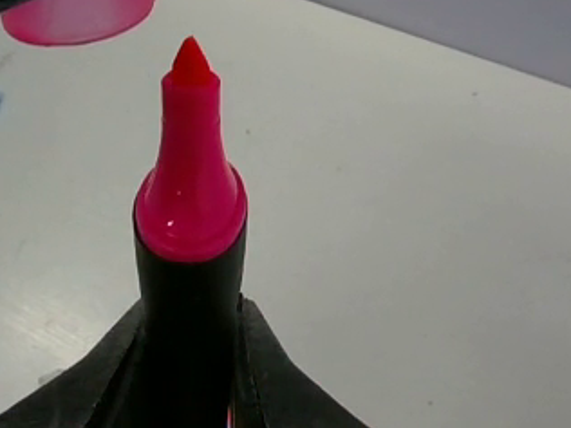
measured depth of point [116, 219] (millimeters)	564
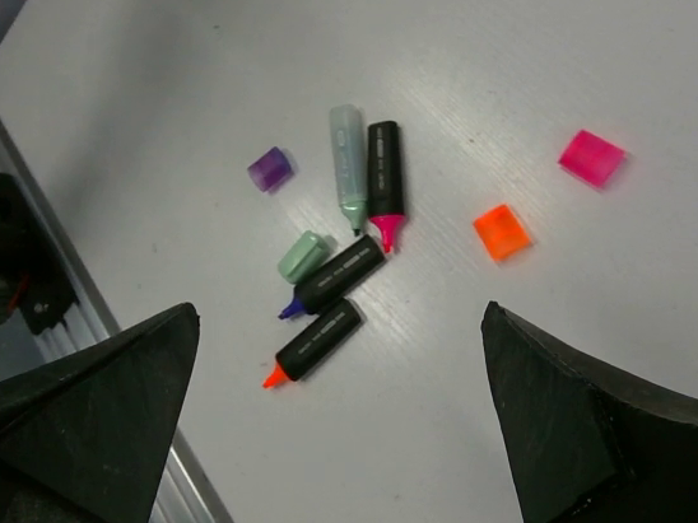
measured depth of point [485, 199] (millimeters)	347
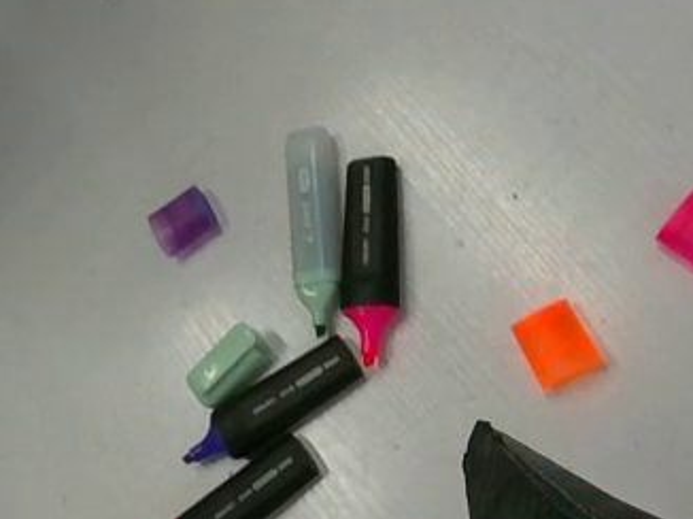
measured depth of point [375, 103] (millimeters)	423
